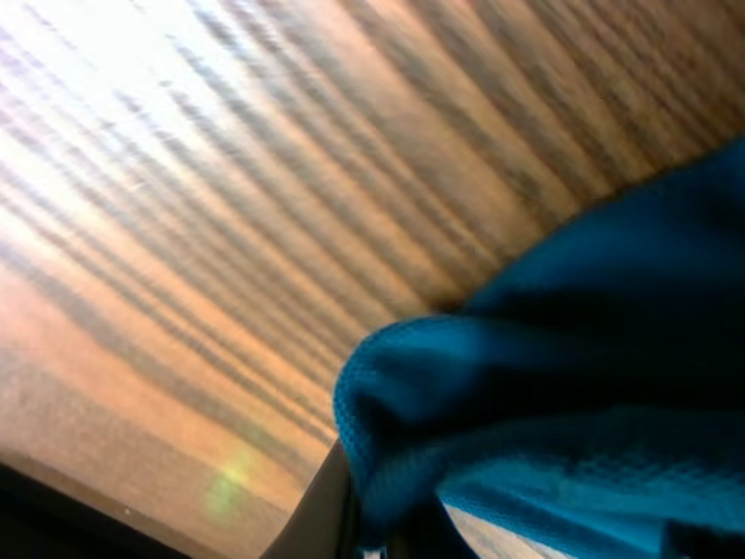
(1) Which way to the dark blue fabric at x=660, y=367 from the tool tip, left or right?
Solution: Right
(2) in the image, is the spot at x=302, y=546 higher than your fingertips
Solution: No
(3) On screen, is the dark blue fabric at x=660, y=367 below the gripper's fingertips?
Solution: No
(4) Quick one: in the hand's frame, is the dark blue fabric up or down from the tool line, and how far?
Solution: Up: 2.5 cm
